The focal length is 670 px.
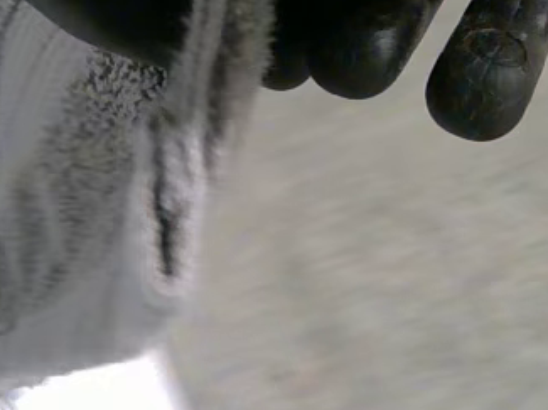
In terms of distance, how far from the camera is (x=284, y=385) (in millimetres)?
638

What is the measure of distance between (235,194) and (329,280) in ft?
0.395

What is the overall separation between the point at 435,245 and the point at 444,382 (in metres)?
0.120

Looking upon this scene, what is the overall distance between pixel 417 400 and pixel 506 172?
21.7 centimetres

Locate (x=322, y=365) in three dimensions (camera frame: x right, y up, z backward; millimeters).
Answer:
(45, -146, -628)

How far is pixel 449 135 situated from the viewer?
594 millimetres

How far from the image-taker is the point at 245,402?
2.123 feet

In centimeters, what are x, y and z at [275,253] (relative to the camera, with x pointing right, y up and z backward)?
(0.1, -4.5, -63.4)

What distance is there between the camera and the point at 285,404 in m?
0.638

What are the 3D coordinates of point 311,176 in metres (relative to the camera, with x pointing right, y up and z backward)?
(0.035, 0.028, -0.623)

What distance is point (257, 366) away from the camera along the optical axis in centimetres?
64.2

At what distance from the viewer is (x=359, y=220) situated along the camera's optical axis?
614 mm

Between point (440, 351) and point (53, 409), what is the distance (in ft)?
1.074

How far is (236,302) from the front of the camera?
25.38 inches

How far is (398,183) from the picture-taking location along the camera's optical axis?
1.984ft

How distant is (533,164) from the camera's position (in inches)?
22.76
